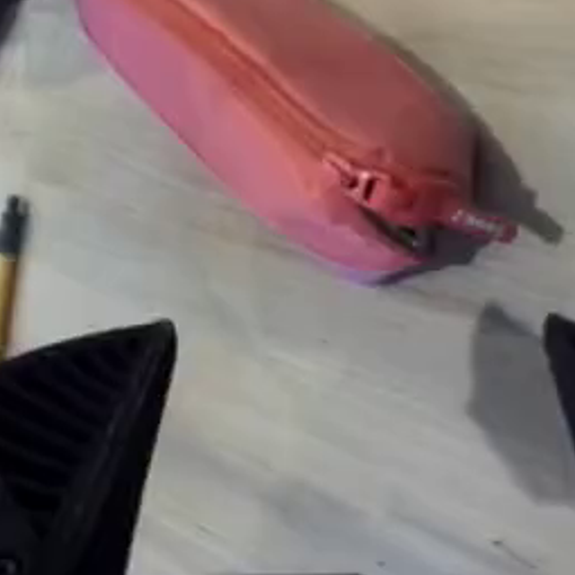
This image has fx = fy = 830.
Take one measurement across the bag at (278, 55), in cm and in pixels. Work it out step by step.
Actual size ≈ 7.8 cm
Endpoints: (194, 150), (325, 3)
Size in the image = √((325 - 194)² + (150 - 3)²) = 197 px
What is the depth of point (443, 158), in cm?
28.5
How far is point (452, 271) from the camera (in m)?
0.33
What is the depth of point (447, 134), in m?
0.30
